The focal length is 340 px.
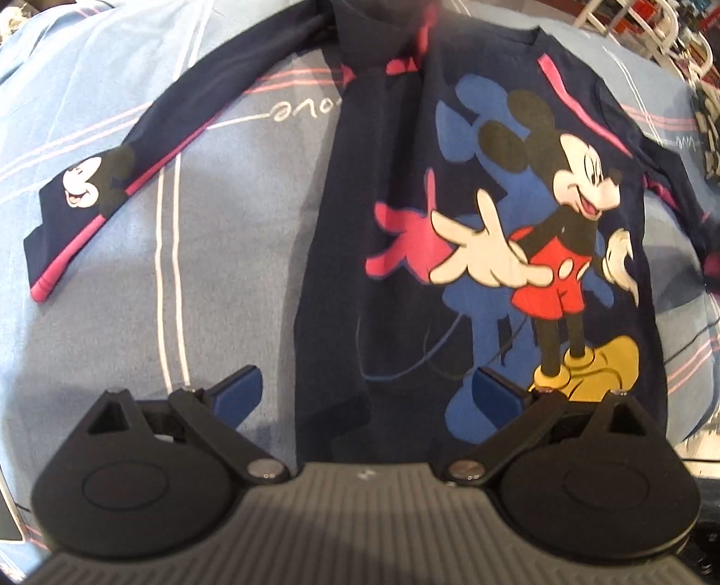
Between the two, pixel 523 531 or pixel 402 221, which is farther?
pixel 402 221

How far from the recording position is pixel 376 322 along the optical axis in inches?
8.63

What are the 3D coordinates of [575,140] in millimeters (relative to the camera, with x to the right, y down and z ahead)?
(226, -160, 284)

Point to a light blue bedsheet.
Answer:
(131, 290)

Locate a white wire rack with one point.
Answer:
(661, 26)

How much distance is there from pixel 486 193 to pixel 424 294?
0.102m

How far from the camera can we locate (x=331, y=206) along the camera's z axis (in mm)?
226

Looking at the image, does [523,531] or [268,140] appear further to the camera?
[268,140]

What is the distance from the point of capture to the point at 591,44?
0.361m

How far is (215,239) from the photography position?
0.210 metres

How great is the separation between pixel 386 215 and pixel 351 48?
0.513ft

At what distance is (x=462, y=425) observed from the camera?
21.2 cm

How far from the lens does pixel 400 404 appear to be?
20.6 cm

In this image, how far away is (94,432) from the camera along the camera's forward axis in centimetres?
6.7

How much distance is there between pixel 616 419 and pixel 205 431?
4.44 inches

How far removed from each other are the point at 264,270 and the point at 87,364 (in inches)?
5.68

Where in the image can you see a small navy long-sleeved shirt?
[454,220]

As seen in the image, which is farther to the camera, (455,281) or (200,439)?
(455,281)

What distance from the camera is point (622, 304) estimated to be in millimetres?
258

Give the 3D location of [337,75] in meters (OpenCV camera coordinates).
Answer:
(-0.020, -0.184, 0.252)
